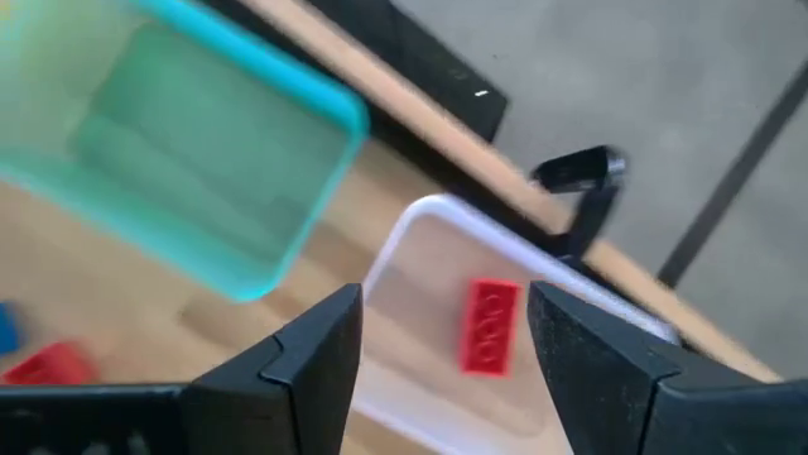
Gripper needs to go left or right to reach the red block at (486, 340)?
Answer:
Right.
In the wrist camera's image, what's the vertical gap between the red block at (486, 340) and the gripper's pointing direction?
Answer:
Down by 12.3 centimeters.
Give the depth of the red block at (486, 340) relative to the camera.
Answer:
29.5 centimeters.
